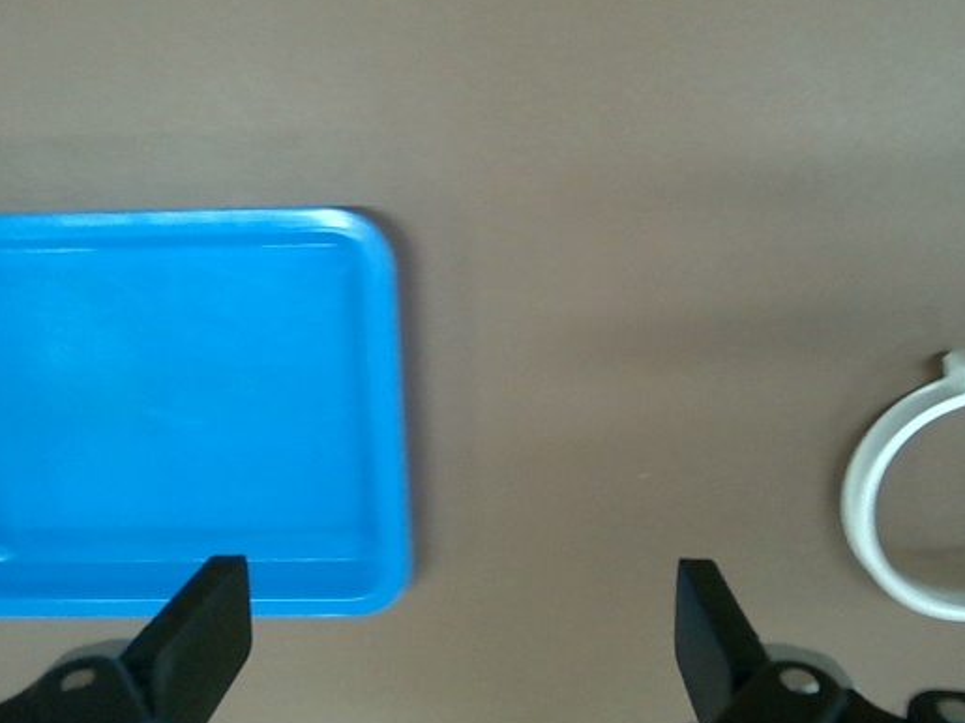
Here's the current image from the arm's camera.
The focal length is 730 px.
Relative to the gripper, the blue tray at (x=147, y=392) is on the left.
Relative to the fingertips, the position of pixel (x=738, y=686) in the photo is lower.
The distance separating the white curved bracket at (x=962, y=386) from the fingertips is 404 mm.
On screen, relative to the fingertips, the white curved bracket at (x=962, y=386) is higher.
